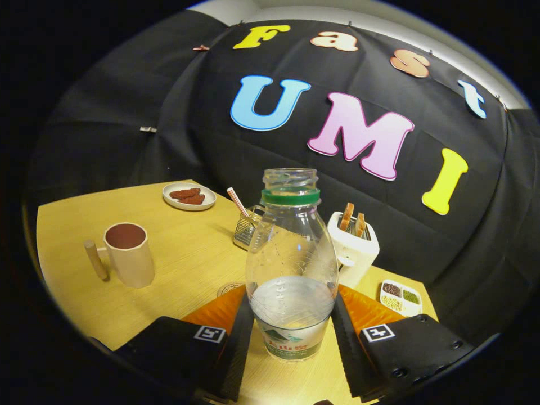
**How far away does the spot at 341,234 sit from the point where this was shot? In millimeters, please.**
~324 mm

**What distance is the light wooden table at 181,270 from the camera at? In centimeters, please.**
~33.0 cm

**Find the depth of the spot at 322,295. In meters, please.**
~0.092 m

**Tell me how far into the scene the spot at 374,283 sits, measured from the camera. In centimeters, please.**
~42.6 cm

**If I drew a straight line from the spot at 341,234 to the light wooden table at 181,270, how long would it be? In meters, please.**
~0.334 m

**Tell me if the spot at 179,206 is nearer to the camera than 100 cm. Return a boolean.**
True

